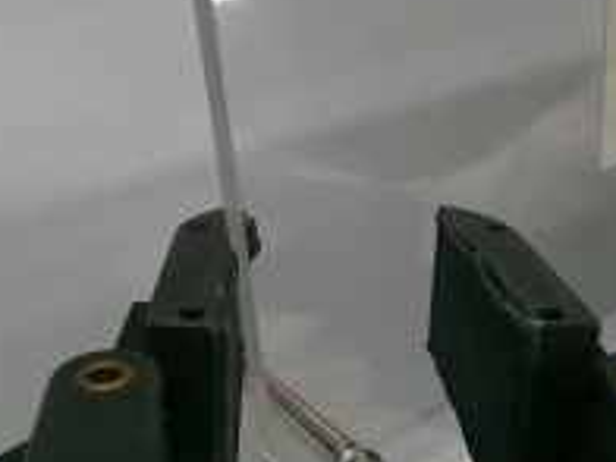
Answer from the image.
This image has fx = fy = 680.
Guess how far the spot at pixel (124, 14) is from the lens.
A: 227 mm
B: 674 mm
C: 391 mm
Answer: A
Out of the spot at pixel (99, 152) and the spot at pixel (579, 410), which one is the farther away?
A: the spot at pixel (579, 410)
B: the spot at pixel (99, 152)
Answer: B
From where the camera is, is the spot at pixel (26, 196) the more distant one compared to the spot at pixel (55, 20)?
A: Yes
B: No
Answer: B
